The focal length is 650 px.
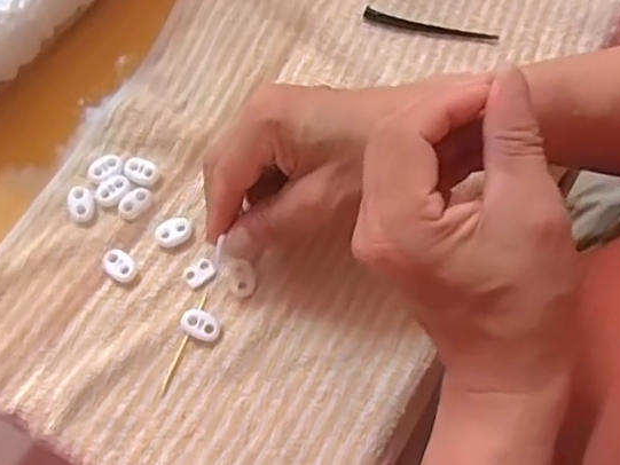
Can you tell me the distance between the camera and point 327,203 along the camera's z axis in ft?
1.063

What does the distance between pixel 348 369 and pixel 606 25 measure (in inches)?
11.78

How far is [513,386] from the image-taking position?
0.258 m

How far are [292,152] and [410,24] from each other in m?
0.186

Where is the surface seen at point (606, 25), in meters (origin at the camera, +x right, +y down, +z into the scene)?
(0.204, -0.142, 0.459)

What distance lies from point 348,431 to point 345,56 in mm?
238

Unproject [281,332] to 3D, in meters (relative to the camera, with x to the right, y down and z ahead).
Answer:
(-0.016, 0.057, 0.368)

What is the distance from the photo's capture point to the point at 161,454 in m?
0.346

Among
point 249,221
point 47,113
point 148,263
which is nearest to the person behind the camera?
point 249,221

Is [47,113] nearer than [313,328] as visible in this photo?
No

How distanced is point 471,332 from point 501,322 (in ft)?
0.039

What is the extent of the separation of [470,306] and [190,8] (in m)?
0.306

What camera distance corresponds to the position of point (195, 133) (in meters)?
0.411

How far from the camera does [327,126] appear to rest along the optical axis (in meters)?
0.314

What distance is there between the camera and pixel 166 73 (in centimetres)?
43.5

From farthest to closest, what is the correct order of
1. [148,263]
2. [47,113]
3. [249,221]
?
[47,113] → [148,263] → [249,221]

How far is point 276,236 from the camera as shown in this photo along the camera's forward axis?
344mm

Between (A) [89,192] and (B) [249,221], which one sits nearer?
(B) [249,221]

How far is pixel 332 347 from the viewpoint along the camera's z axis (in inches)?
14.53

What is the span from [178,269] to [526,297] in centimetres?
20.7

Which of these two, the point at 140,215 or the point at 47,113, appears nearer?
the point at 140,215

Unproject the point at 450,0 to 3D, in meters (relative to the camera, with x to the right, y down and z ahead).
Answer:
(0.100, -0.164, 0.467)

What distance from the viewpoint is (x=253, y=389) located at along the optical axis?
14.14 inches
